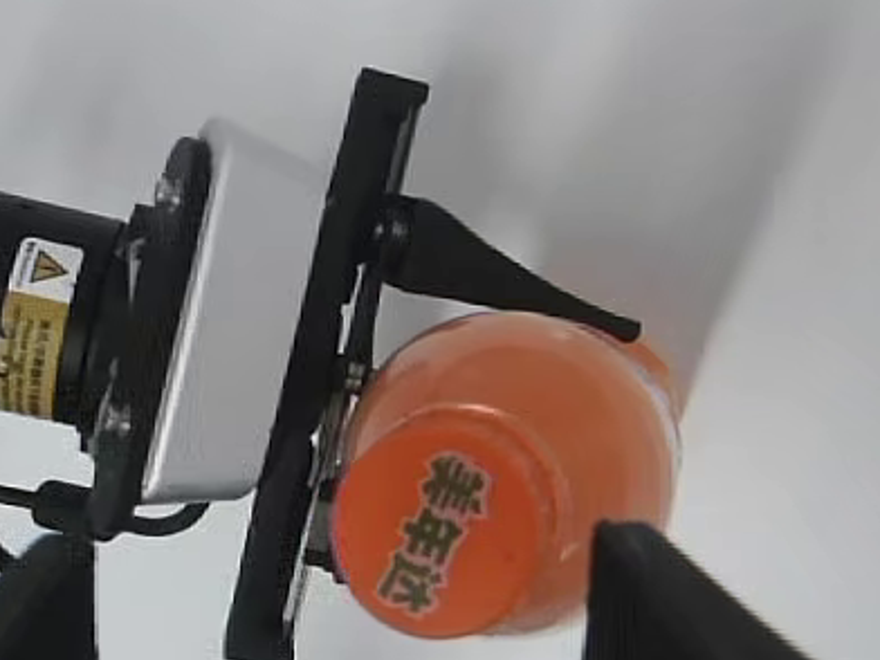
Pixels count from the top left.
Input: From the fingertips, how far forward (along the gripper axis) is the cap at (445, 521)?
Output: 24 millimetres.
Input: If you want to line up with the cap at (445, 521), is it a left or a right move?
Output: The cap at (445, 521)? right.
